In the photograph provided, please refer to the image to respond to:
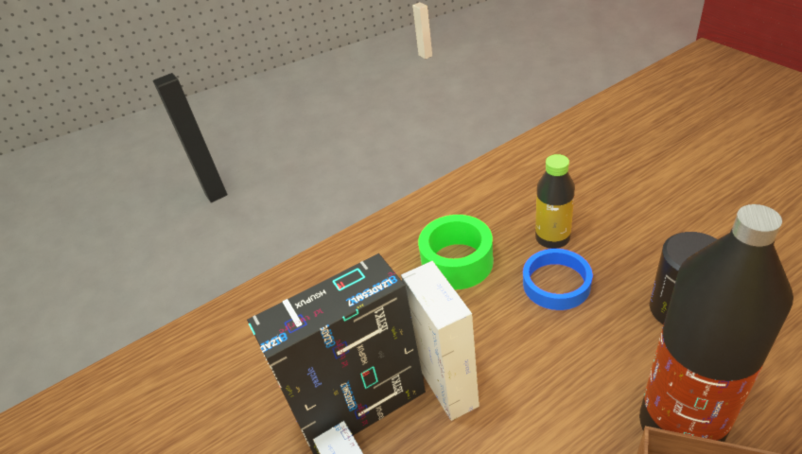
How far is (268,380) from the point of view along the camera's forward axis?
30.52 inches

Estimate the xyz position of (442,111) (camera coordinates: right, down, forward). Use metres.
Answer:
(0.171, -0.482, 2.483)

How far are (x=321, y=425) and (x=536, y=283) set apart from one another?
359mm

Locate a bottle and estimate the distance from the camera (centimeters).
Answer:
[719,329], 48.7 centimeters

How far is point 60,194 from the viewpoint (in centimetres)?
240.2

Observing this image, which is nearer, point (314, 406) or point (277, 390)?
point (314, 406)

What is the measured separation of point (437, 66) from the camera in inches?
108.67

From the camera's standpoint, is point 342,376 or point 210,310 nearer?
point 342,376

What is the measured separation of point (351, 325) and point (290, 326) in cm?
5.9

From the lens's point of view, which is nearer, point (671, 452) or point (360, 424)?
point (671, 452)

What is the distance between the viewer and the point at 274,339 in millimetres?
567

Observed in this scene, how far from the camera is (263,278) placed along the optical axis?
2.991 feet

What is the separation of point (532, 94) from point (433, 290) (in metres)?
2.04

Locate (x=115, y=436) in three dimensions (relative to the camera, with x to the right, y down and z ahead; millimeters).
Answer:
(-356, 261, 744)

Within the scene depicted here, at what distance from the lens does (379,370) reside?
656mm

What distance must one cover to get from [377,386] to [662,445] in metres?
0.31

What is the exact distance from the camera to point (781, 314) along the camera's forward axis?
1.560 feet

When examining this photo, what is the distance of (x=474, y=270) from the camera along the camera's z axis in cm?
82.6
